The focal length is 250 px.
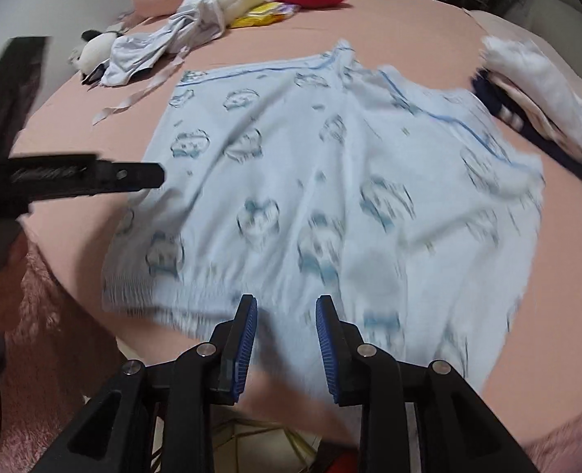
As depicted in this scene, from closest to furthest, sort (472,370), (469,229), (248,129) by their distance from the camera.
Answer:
1. (472,370)
2. (469,229)
3. (248,129)

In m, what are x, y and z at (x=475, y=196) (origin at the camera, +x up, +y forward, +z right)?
(0.030, 0.150, 0.138)

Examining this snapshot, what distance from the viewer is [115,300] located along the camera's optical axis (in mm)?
150

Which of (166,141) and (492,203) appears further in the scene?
(166,141)

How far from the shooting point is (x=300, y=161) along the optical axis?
0.182 metres

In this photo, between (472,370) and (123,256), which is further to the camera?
(123,256)

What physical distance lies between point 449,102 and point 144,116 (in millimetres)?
365

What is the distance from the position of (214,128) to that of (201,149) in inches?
1.13

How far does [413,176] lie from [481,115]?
139 mm

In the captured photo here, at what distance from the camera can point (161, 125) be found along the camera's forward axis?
24.3 cm

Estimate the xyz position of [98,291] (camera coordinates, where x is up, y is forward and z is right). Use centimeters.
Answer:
(-4.7, 16.7, -16.5)

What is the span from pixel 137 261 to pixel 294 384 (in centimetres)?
13.9

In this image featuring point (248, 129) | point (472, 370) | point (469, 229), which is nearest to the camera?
point (472, 370)

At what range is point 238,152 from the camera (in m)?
0.195

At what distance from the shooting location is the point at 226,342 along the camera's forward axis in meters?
0.081

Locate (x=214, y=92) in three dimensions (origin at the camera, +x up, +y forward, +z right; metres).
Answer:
(0.170, 0.254, -0.089)

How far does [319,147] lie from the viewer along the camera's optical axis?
186 mm

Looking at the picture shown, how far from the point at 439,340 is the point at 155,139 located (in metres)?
0.305

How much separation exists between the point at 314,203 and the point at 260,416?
137 mm

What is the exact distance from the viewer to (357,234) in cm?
14.7

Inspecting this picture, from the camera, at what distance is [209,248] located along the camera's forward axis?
159 mm

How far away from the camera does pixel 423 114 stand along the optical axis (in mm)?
190
